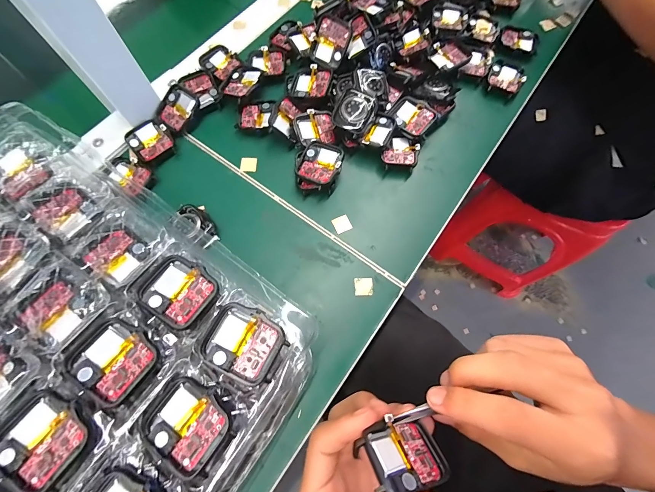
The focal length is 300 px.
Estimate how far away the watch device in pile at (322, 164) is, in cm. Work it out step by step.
Opposite edges: (295, 166), (341, 166)
Real span ≈ 4.3 cm
Span in pixels = 341 - 295 = 46 px
Depth = focal length · real span / span in pixels = 300 · 4.3 / 46 = 28.0 cm
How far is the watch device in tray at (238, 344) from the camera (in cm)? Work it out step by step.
Opposite edges: (211, 326), (275, 359)
Real span ≈ 4.3 cm
Span in pixels = √((275 - 211)² + (359 - 326)²) = 72 px
Depth = focal length · real span / span in pixels = 300 · 4.3 / 72 = 17.9 cm
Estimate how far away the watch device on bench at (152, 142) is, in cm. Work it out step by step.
Opposite edges: (132, 154), (169, 131)
Real span ≈ 4.3 cm
Span in pixels = √((169 - 132)² + (154 - 131)²) = 44 px
Depth = focal length · real span / span in pixels = 300 · 4.3 / 44 = 29.3 cm
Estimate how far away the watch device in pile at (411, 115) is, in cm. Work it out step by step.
Opposite edges: (397, 102), (429, 129)
Real span ≈ 4.2 cm
Span in pixels = √((429 - 397)² + (129 - 102)²) = 42 px
Depth = focal length · real span / span in pixels = 300 · 4.2 / 42 = 30.0 cm
